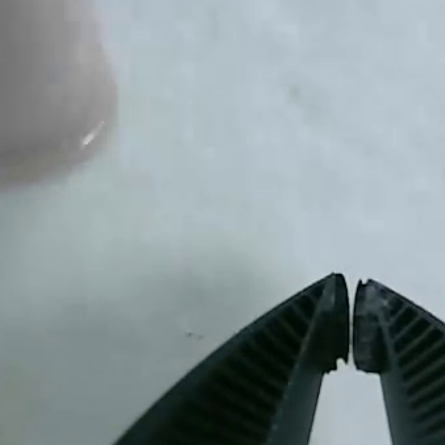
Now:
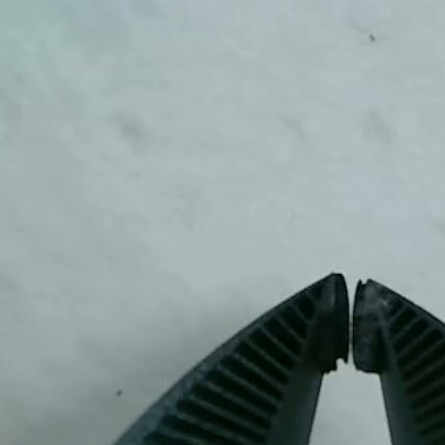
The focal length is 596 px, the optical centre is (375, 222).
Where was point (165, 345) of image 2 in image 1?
[238, 310]
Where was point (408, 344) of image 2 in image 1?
on the gripper
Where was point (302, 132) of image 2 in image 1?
[427, 168]
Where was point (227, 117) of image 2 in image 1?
[370, 126]
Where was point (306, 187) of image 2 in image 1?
[412, 219]
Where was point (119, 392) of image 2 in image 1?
[181, 338]
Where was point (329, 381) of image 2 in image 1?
[371, 405]
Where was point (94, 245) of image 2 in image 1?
[211, 190]
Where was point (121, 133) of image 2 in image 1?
[275, 98]
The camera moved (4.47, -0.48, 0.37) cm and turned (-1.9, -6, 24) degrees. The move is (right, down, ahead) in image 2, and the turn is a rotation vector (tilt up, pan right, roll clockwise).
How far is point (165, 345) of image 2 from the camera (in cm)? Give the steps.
Match in image 1: (238, 310)
Lens distortion: small
With the camera's turn undone = (238, 310) rotated by (1.9, 6, -24) degrees = (343, 324)
Disparity in x = 343 − 165 = 178 px
Pixels from centre = 343 − 375 = -32 px
Depth = (focal length × move right − pixels from centre × move ahead) ÷ disparity = (596 × 4.47 − (-32) × 0.37) ÷ 178 = (2664.12 − (-11.84)) ÷ 178 = 2675.96 ÷ 178 = 15.0 cm
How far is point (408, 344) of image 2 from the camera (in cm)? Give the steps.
Match in image 1: it moves with the camera, so can't triangulate
Depth ≈ 11.0 cm
